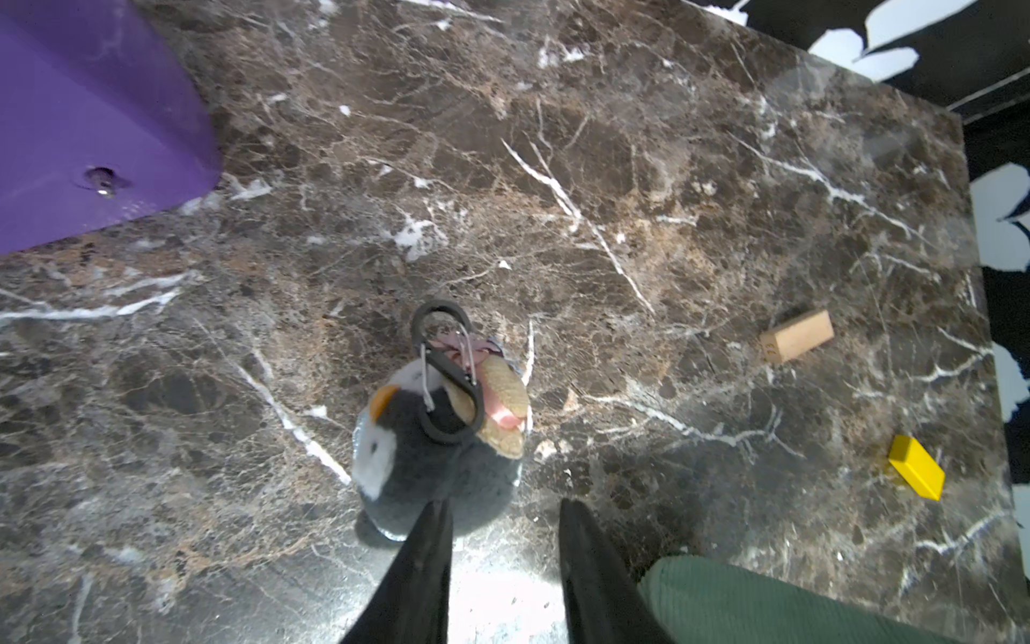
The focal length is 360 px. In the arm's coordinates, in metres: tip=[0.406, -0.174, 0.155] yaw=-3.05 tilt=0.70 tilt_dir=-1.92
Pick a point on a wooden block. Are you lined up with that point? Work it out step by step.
Wooden block: at (806, 331)
Where the gripper would land, going straight down: (431, 435)
Offset right in the image ≈ 0.326 m
Offset up in the image ≈ 0.066 m
Image right, in the arm's axes = (cos(yaw), sin(yaw)) = (cos(-3.05), sin(-3.05)) = (-0.996, -0.091)
Image up, in the arm's axes = (-sin(yaw), cos(yaw)) = (0.091, -0.996)
Move = offset right × image right + offset up × image up = 0.326 × (-0.996, -0.091) + 0.066 × (0.091, -0.996) = (-0.319, -0.095) m
Goal = tip + move = (0.406, -0.174) + (-0.319, -0.095) = (0.087, -0.269) m
Length of the move = √((-0.319)² + (-0.095)²) = 0.333 m
Lined up (within 0.02 m)? 0.333 ≥ 0.02, so no
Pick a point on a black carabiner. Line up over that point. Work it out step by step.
Black carabiner: at (431, 307)
Where the gripper would land, going straight down: (431, 435)
Offset right in the image ≈ -0.003 m
Offset up in the image ≈ 0.074 m
Image right, in the arm's axes = (cos(yaw), sin(yaw)) = (cos(-3.05), sin(-3.05)) = (-0.996, -0.091)
Image up, in the arm's axes = (-sin(yaw), cos(yaw)) = (0.091, -0.996)
Move = offset right × image right + offset up × image up = -0.003 × (-0.996, -0.091) + 0.074 × (0.091, -0.996) = (0.010, -0.073) m
Goal = tip + move = (0.406, -0.174) + (0.010, -0.073) = (0.416, -0.247) m
Length of the move = √(0.010² + (-0.073)²) = 0.074 m
Lined up to begin with (within 0.02 m)? 0.074 ≥ 0.02, so no
